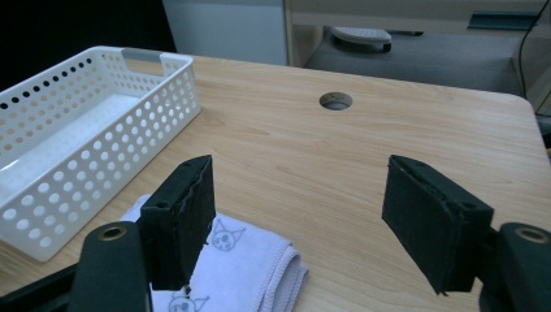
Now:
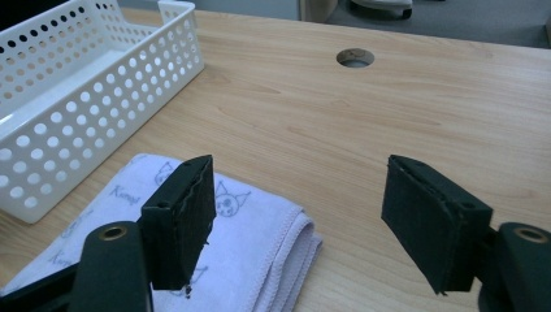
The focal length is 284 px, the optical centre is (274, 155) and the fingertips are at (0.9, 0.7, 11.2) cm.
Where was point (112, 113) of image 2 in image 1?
[119, 158]
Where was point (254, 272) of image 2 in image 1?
[249, 300]
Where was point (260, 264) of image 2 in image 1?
[255, 292]
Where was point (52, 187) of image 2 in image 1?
[64, 227]
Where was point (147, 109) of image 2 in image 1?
[149, 152]
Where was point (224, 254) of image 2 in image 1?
[223, 284]
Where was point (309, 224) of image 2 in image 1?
[296, 256]
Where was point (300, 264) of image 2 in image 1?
[290, 292]
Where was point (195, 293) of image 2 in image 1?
out of view
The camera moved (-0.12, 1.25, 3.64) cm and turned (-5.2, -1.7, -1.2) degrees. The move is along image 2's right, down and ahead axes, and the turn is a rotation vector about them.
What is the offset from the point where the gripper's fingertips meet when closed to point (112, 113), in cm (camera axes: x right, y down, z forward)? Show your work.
Same point in image 1: (119, 158)
Lens distortion: small
With the camera's turn undone = (119, 158) rotated by (5.2, 1.7, 1.2) degrees = (129, 129)
Parallax in x = 129 − 112 = 17 px
Pixels from centre = 129 − 274 = -145 px
Depth = (focal length × move right − pixels from centre × move ahead) ÷ parallax = (284 × (-0.12) − (-145) × 3.64) ÷ 17 = (-34.08 − (-527.8)) ÷ 17 = 493.72 ÷ 17 = 29.0 cm
Right of the camera ≈ -16.7 cm
Down from the camera ≈ -4.3 cm
From the fingertips = (right, down, depth) − fingertips = (-16.7, -4.3, 29.0) − (0.9, 0.7, 11.2) = (-17.6, -5.0, 17.8) cm
Between the fingers? no
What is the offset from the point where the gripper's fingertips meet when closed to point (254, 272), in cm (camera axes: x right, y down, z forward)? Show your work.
Same point in image 1: (249, 300)
Lens distortion: small
With the camera's turn undone = (249, 300) rotated by (5.2, 1.7, 1.2) degrees = (256, 268)
Parallax in y = 268 − 272 = -4 px, too small to triangulate
Depth by eye ≈ 17.3 cm
Right of the camera = (x − centre x) × depth ÷ focal length = (254 − 274) × 17.3 ÷ 284 = -1.2 cm
Down from the camera = (y − centre y) × depth ÷ focal length = (272 − 155) × 17.3 ÷ 284 = 7.1 cm
From the fingertips = (right, down, depth) − fingertips = (-1.2, 7.1, 17.3) − (0.9, 0.7, 11.2) = (-2.1, 6.4, 6.1) cm
Between the fingers? no
